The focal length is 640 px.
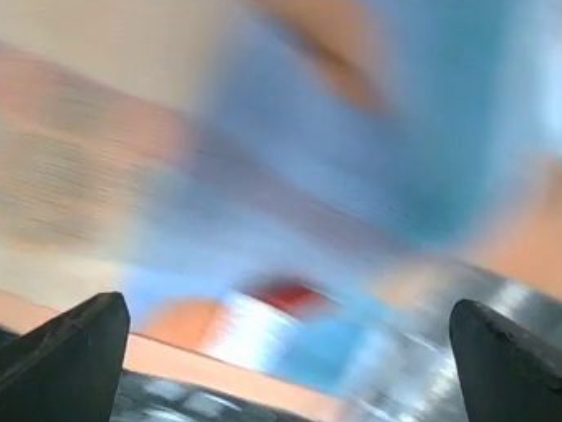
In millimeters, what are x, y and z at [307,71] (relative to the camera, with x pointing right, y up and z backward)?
(8, 39, -178)

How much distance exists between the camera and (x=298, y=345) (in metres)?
0.218

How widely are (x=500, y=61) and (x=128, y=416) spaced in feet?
0.578

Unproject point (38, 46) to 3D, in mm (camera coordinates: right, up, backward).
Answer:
(-65, 44, -173)

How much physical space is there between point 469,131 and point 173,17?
0.089 metres

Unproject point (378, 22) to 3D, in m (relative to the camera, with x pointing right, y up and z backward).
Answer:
(0.027, 0.051, -0.175)

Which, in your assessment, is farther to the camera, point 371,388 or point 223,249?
point 371,388

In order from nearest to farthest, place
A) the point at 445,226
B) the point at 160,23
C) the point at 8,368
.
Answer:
1. the point at 8,368
2. the point at 160,23
3. the point at 445,226

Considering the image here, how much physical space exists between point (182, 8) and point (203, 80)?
19mm

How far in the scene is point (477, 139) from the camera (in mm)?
185

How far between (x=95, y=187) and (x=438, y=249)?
10.5cm

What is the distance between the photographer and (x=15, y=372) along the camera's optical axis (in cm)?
9.5

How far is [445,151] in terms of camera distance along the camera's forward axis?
186 millimetres

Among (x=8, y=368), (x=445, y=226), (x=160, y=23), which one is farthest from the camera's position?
(x=445, y=226)

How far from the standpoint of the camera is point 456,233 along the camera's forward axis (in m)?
0.195

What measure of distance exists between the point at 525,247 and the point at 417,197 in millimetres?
41

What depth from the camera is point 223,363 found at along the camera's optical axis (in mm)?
221

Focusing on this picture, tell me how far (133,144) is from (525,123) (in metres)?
0.113

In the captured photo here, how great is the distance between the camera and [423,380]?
0.232 m

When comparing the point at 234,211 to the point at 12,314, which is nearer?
the point at 234,211

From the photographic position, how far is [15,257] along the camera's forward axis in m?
0.202

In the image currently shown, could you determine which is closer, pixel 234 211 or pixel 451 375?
pixel 234 211

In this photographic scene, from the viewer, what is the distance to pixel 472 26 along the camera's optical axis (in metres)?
0.175
